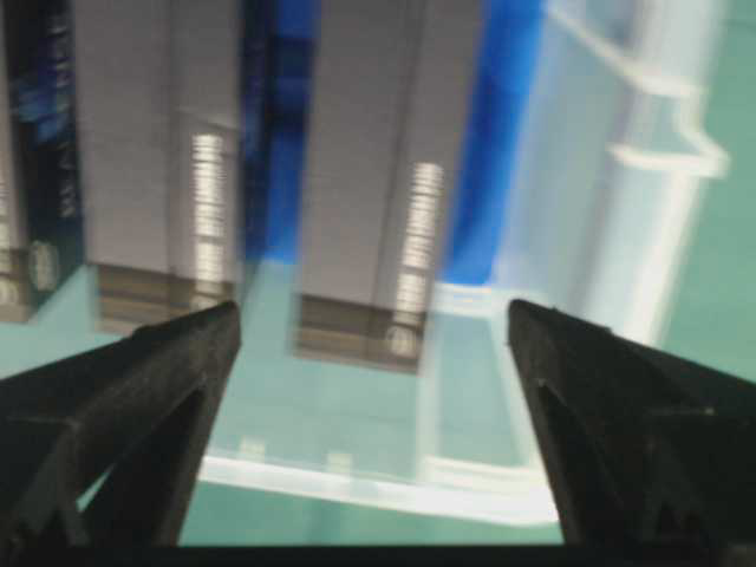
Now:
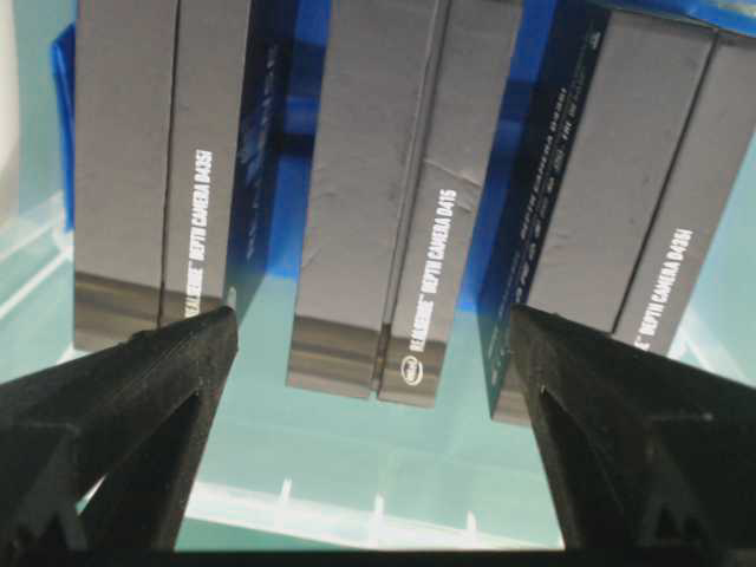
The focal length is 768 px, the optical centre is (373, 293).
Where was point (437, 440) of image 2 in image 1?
[256, 383]
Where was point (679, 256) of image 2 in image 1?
[426, 190]
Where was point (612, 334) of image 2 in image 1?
[379, 271]
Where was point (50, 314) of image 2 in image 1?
out of view
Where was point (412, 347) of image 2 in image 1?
[200, 288]
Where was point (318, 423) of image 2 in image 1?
hidden
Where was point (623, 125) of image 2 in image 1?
[354, 66]
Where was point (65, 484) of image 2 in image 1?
on the gripper
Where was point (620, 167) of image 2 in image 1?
[359, 106]
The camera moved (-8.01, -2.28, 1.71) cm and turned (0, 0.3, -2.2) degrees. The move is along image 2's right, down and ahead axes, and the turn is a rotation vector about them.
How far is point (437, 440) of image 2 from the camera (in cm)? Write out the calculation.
Same point in image 1: (256, 383)
Lens distortion: small
Without the rotation = (256, 383) rotated by (0, -0.3, 2.2) degrees = (249, 378)
Disparity in x = 249 - 437 = -188 px
Pixels from centre = 249 - 373 = -124 px
Depth = (focal length · move right - pixels from centre · move ahead) / disparity = (768 · (-8.01) - (-124) · 1.71) / (-188) = (-6151.68 - (-212.04)) / (-188) = -5939.64 / (-188) = 31.6 cm
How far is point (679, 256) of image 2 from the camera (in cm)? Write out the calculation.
Same point in image 1: (426, 190)
Lens distortion: small
Without the rotation = (426, 190) rotated by (0, -0.3, 2.2) degrees = (426, 192)
Disparity in x = 426 - 679 = -253 px
Pixels from centre = 426 - 373 = 53 px
Depth = (focal length · move right - pixels from centre · move ahead) / disparity = (768 · (-8.01) - 53 · 1.71) / (-253) = (-6151.68 - 90.63) / (-253) = -6242.31 / (-253) = 24.7 cm
